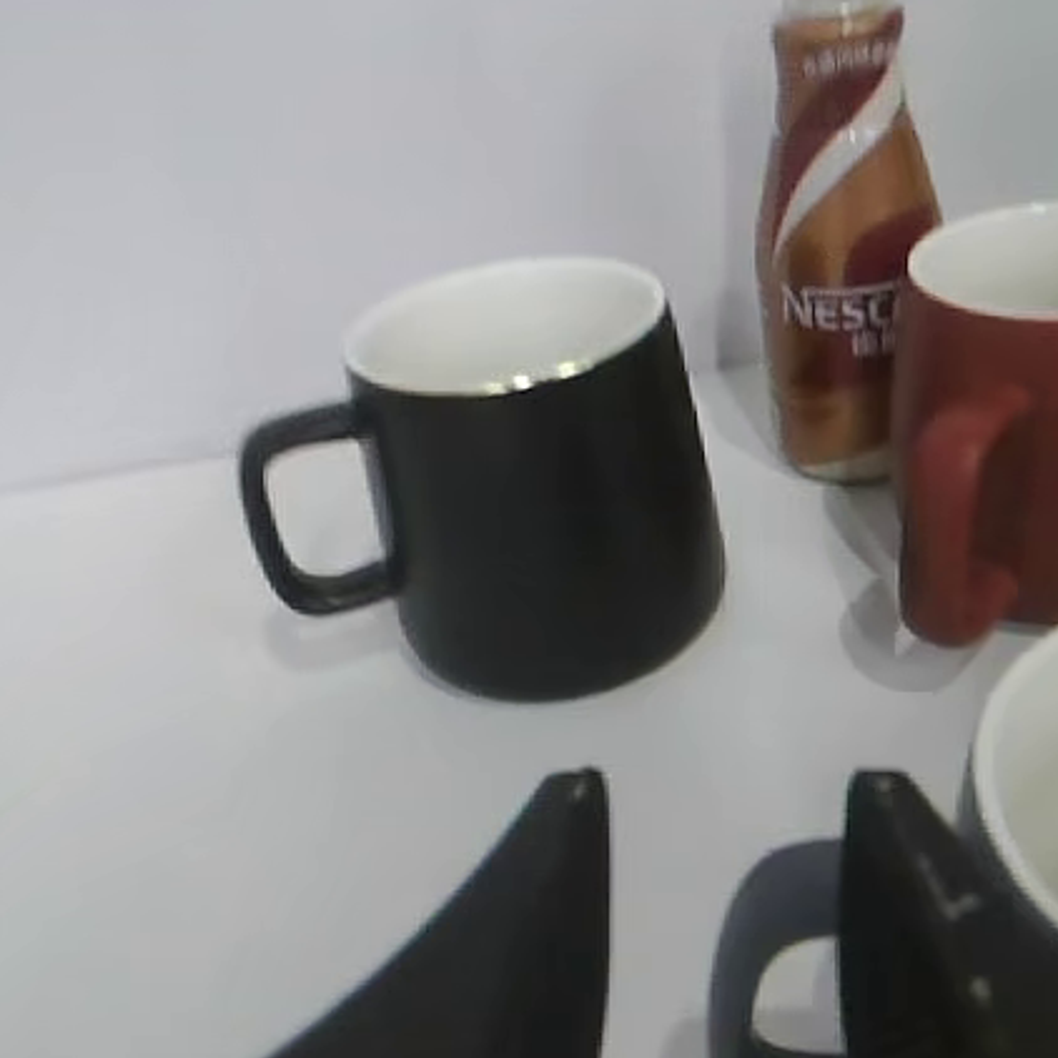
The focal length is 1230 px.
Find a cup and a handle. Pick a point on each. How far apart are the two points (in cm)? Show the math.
Cup: at (522, 414), depth ≈ 27.2 cm
Handle: at (956, 595), depth ≈ 27.0 cm
Difference across the image ≈ 10.3 cm
Depth difference = 27.2 − 27.0 = 0.2 cm
Straight-line distance = √(difference across the image² + depth difference²) = √(10.3² + 0.2²) = 10.3 cm
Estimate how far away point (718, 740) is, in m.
0.287
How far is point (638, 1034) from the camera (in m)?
0.222
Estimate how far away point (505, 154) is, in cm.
42.3
